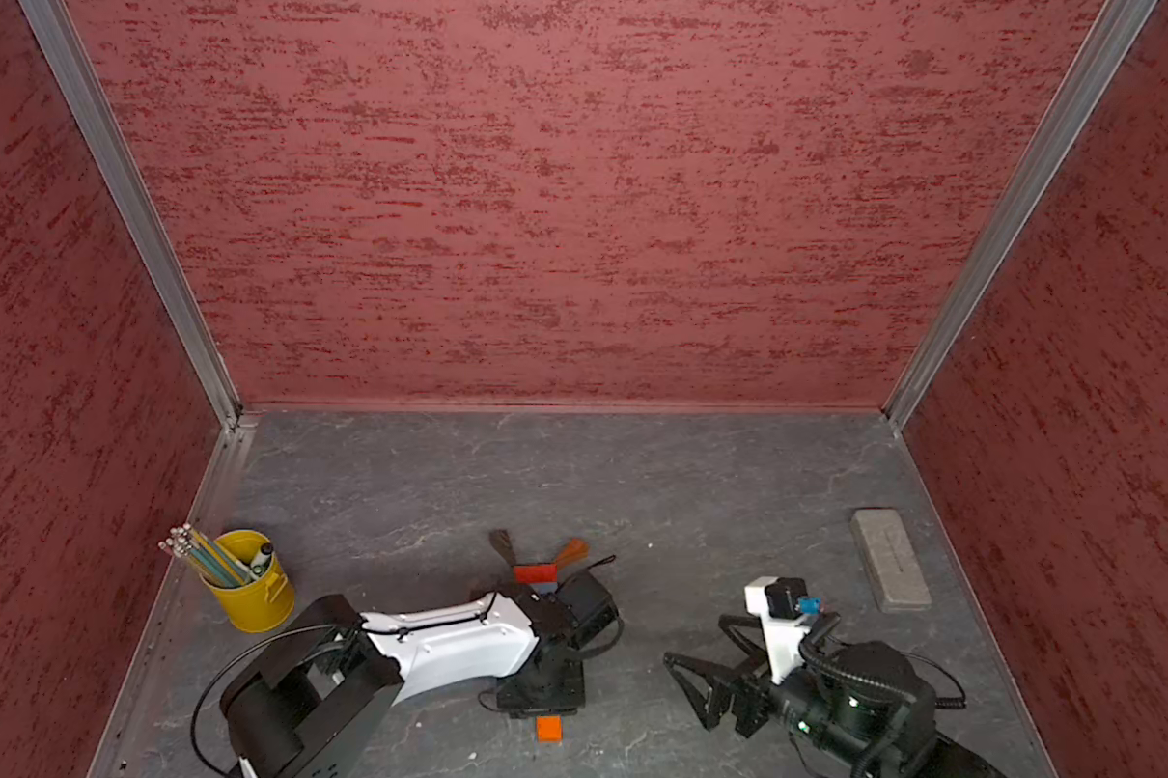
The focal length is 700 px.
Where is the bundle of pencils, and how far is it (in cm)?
(213, 559), 87.8 cm
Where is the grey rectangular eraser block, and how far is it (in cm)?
(880, 532), 103.7 cm
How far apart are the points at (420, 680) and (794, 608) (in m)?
0.331
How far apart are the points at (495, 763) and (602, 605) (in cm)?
26.6
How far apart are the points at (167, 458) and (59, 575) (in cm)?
28.9
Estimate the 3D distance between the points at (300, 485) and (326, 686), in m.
0.356
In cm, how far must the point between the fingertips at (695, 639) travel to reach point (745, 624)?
5.6
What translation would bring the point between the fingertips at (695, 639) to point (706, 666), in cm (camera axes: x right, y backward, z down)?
-0.8, 7.7, 0.7
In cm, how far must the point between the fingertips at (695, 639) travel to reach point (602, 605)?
10.3
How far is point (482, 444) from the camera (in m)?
1.188
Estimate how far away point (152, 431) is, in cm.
102.7
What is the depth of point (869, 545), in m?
1.027
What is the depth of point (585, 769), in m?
0.852
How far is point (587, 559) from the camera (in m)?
1.040
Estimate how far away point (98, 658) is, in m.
0.906
